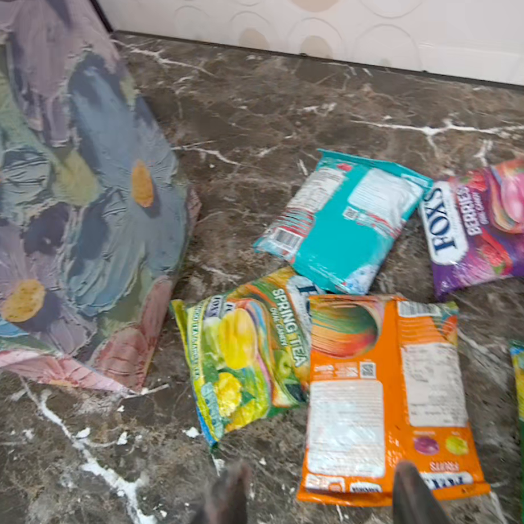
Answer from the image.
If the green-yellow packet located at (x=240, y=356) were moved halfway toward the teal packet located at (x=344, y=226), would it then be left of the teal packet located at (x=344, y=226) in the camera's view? yes
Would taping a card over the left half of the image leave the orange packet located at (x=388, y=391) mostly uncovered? yes
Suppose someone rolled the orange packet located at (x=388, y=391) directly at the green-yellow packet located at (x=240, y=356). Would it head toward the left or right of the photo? left
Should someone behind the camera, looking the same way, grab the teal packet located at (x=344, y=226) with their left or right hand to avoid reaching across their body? right
